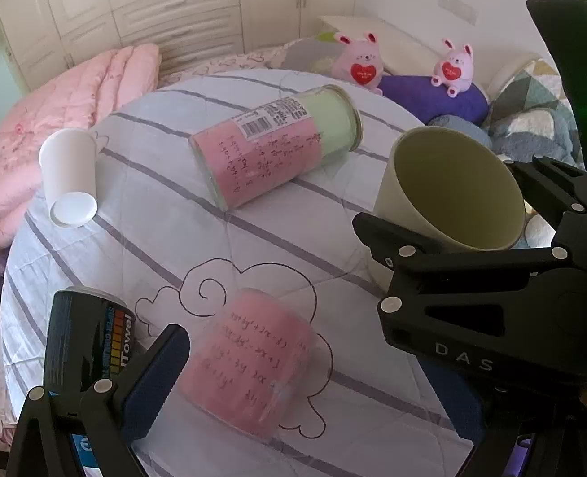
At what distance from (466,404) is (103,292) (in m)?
0.196

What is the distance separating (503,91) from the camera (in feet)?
1.838

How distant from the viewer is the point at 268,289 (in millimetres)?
191

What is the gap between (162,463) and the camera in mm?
124

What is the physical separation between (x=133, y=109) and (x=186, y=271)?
0.277 metres

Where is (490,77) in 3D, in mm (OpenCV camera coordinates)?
(780, -655, 755)

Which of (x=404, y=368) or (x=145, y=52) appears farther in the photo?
(x=145, y=52)

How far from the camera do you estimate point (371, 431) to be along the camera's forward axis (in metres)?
0.140

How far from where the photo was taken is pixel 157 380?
0.258ft

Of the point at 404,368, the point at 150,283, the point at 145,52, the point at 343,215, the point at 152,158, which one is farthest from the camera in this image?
the point at 145,52

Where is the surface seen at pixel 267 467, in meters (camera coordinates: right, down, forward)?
(-0.017, 0.143, 0.129)

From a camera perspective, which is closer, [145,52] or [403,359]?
[403,359]

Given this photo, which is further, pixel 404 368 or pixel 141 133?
pixel 141 133

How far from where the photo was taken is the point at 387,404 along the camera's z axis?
14.9 centimetres

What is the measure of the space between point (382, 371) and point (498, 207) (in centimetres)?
12.7

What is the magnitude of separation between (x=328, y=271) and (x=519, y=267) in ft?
0.454

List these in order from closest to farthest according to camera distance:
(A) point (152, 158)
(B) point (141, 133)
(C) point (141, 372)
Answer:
(C) point (141, 372)
(A) point (152, 158)
(B) point (141, 133)

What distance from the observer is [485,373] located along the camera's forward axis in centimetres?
5.8

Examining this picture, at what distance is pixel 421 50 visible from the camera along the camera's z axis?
986 mm

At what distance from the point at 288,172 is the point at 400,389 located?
177mm

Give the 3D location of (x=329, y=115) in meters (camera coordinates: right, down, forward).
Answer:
(0.028, -0.097, 0.203)

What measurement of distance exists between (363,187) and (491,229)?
0.412 feet

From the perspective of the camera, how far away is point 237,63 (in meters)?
1.194
